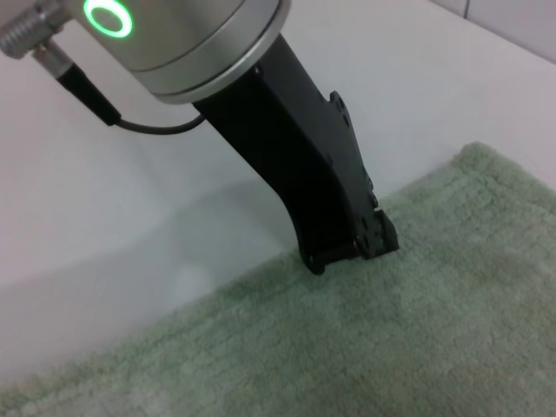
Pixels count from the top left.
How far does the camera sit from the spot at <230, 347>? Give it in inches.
I'd say 9.6 in.

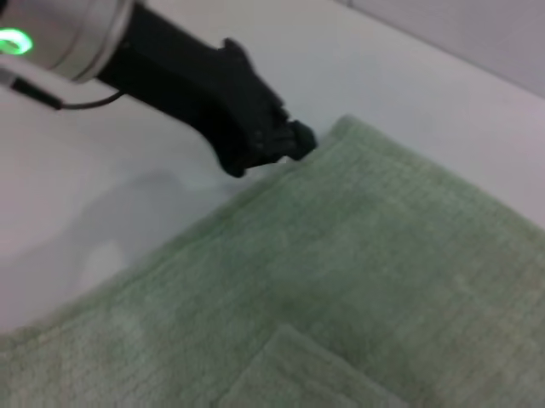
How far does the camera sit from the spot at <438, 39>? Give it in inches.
I'd say 20.1 in.

